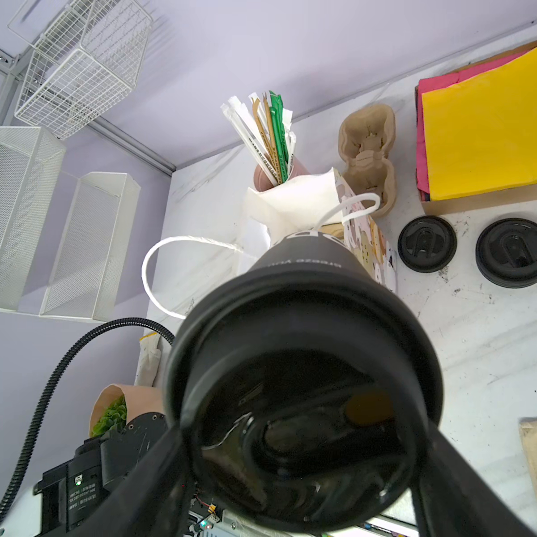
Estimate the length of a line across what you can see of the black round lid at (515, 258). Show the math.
Physical size ~ 8.9 cm
Edge pixels: (515, 218), (515, 287)
Apparent size = 287 - 218 = 69 px
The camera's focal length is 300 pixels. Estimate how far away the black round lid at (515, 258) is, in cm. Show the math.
Distance from the camera = focal length * physical size / apparent size = 300 * 8.9 / 69 = 38.7 cm
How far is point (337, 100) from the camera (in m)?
0.70
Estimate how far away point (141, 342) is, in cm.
78.9
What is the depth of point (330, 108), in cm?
67.9
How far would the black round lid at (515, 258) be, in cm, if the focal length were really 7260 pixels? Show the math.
Distance from the camera = focal length * physical size / apparent size = 7260 * 8.9 / 69 = 936.4 cm
